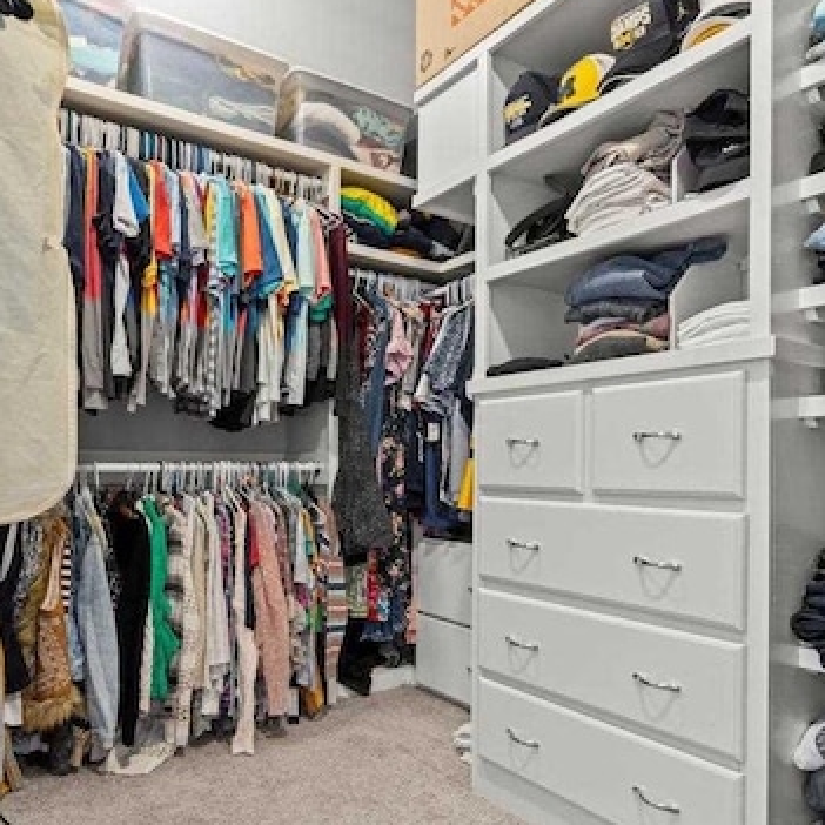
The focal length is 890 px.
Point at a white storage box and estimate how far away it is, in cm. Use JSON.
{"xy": [200, 71], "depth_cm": 246.6}
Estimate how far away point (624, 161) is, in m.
1.85
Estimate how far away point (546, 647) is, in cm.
185.5
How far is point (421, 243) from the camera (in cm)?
288.0
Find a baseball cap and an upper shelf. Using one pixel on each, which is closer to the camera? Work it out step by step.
Baseball cap: pixel (649, 29), depth ≈ 178.0 cm
Upper shelf: pixel (229, 139), depth ≈ 249.7 cm
Comparison: 178.0 < 249.7
Answer: baseball cap
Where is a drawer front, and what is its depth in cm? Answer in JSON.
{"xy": [619, 779], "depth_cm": 168.9}
